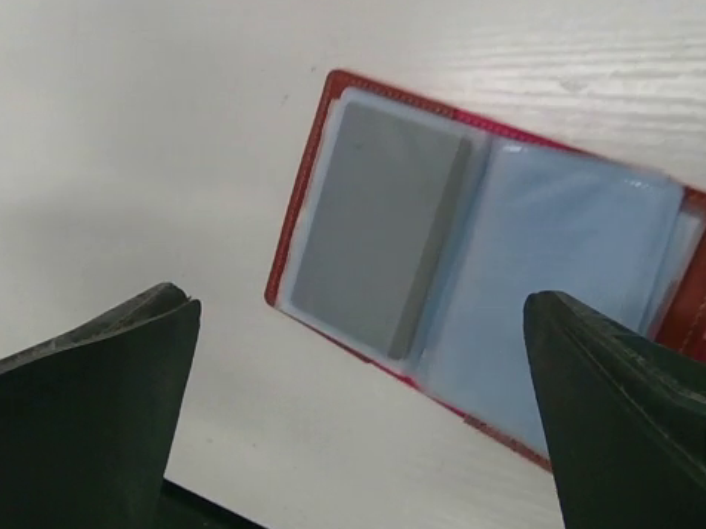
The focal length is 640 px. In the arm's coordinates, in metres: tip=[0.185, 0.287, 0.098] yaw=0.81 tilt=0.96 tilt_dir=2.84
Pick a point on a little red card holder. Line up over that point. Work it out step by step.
Little red card holder: at (454, 215)
Where the gripper would land: (486, 272)
Offset right in the picture ~ -0.013 m
Offset up in the picture ~ 0.019 m
Picture right, in the arm's axes = (cos(yaw), sin(yaw)) = (cos(0.81), sin(0.81)) = (0.689, 0.724)
Picture up, in the arm's axes = (-sin(yaw), cos(yaw)) = (-0.724, 0.689)
Move = offset right * picture right + offset up * picture up = -0.013 * (0.689, 0.724) + 0.019 * (-0.724, 0.689) = (-0.023, 0.004) m
Goal = tip + move = (0.185, 0.287) + (-0.023, 0.004) = (0.162, 0.291) m
Length of the move = sqrt((-0.023)**2 + 0.004**2) = 0.023 m
Lined up already (within 0.02 m)? 0.023 >= 0.02, so no
